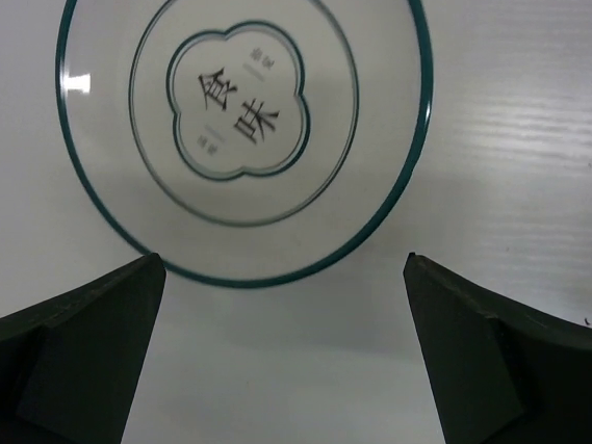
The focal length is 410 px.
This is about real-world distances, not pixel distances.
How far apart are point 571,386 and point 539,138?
0.423 feet

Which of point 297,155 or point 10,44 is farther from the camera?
point 10,44

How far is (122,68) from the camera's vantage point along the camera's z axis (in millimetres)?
205

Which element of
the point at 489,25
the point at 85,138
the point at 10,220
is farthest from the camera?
the point at 10,220

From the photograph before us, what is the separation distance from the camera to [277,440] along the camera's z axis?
0.733 feet

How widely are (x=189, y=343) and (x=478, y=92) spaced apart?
191 mm

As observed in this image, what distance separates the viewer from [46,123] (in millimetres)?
228

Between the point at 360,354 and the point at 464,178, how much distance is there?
9.7 centimetres

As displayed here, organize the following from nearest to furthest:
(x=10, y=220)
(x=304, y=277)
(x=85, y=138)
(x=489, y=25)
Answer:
(x=489, y=25) < (x=304, y=277) < (x=85, y=138) < (x=10, y=220)

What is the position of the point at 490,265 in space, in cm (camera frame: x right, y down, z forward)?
(8.4, 1.9, 17.5)

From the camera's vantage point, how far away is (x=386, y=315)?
19.2 cm

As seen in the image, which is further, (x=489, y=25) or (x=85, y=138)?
(x=85, y=138)

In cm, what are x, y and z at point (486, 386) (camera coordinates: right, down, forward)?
(4.1, 3.6, 8.8)

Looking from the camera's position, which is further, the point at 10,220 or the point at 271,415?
the point at 10,220

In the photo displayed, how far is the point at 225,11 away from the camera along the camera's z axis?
18.5 centimetres

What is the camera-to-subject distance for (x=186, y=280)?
0.717 feet

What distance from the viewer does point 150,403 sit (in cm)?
24.4

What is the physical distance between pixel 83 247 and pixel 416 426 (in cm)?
20.4

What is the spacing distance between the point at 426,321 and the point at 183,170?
5.45 inches

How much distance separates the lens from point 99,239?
0.232 metres

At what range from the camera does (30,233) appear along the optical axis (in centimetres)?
24.6

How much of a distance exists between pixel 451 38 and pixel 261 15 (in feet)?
0.271

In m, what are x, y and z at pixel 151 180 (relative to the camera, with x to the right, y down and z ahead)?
(-0.076, -0.022, 0.214)
